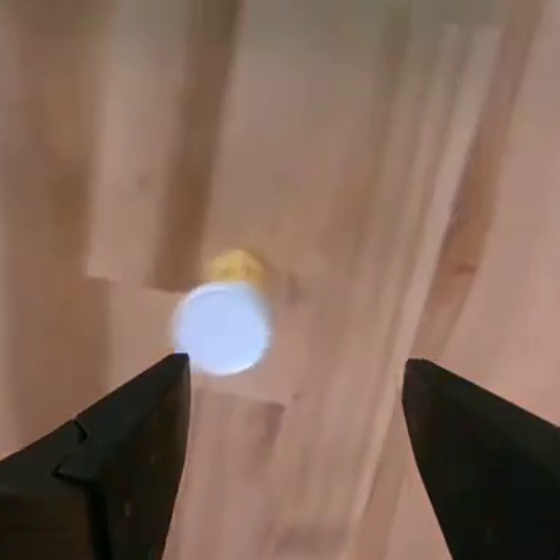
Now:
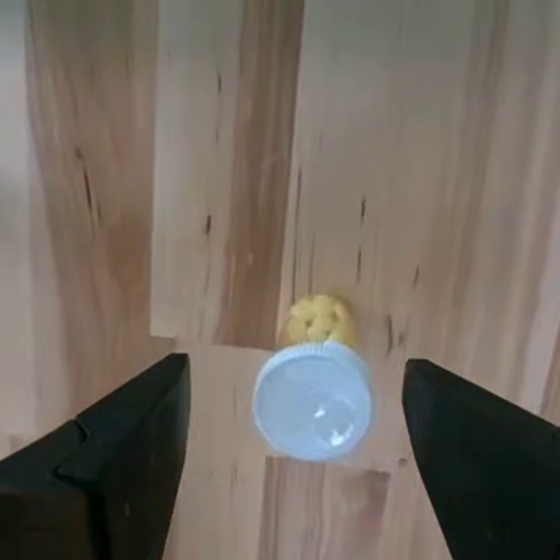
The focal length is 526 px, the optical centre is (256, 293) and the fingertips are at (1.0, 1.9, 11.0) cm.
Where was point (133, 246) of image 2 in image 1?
[75, 195]
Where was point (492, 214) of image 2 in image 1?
[384, 196]
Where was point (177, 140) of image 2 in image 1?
[121, 104]
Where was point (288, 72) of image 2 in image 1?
[226, 58]
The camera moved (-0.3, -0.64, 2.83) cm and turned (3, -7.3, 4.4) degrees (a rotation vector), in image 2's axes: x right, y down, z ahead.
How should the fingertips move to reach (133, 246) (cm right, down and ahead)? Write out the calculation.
Same point in image 1: (75, 195)
Lens distortion: small, but the parallax is too slight for a reliable depth
Estimated depth: about 17.5 cm
Right of the camera = (x - centre x) * depth / focal length = (133 - 256) * 17.5 / 526 = -4.1 cm
Down from the camera = (y - centre y) * depth / focal length = (246 - 293) * 17.5 / 526 = -1.6 cm
Offset = (right, down, depth) - fingertips = (-4.1, -1.6, 17.5) - (1.0, 1.9, 11.0) = (-5.1, -3.5, 6.5) cm
Would closing now pinch that exact spot? no
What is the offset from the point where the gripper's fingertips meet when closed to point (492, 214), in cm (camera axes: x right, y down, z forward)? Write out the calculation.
Same point in image 1: (384, 196)
Lens distortion: small
With the camera's turn undone = (384, 196) rotated by (-3, 7.3, -4.4) degrees = (449, 209)
Parallax in x = 449 - 492 = -43 px
Pixels from centre = 449 - 256 = 193 px
Depth = (focal length * move right - pixels from centre * move ahead) / parallax = (526 * (-0.3) - 193 * 2.83) / (-43) = (-157.8 - 546.19) / (-43) = -703.99 / (-43) = 16.4 cm
Right of the camera = (x - centre x) * depth / focal length = (492 - 256) * 16.4 / 526 = 7.4 cm
Down from the camera = (y - centre y) * depth / focal length = (214 - 293) * 16.4 / 526 = -2.5 cm
Offset = (right, down, depth) - fingertips = (7.4, -2.5, 16.4) - (1.0, 1.9, 11.0) = (6.4, -4.4, 5.4) cm
Would closing now pinch that exact spot? no
